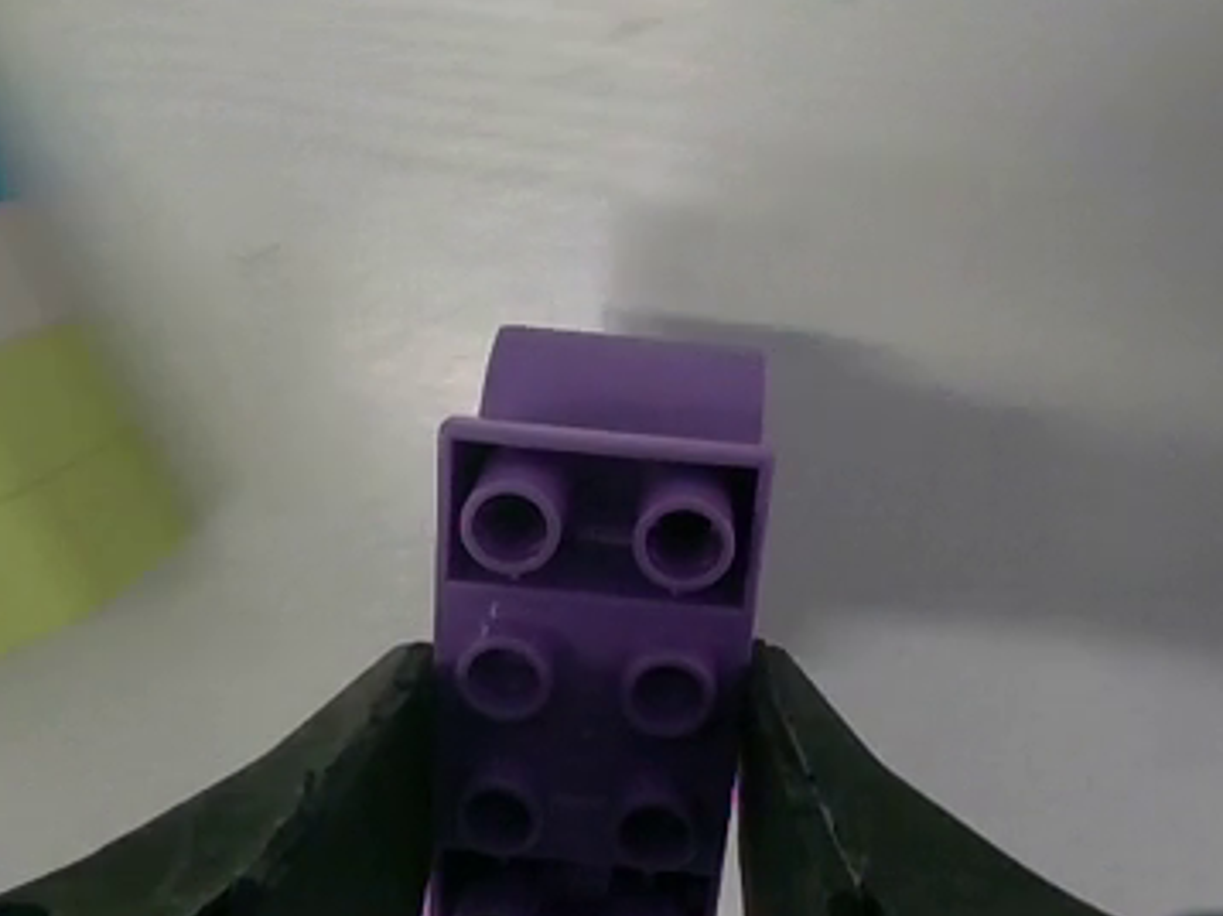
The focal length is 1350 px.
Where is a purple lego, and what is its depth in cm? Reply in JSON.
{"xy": [602, 483], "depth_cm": 13.3}
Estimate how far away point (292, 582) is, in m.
0.21
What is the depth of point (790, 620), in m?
0.20
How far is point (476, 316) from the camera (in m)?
0.19
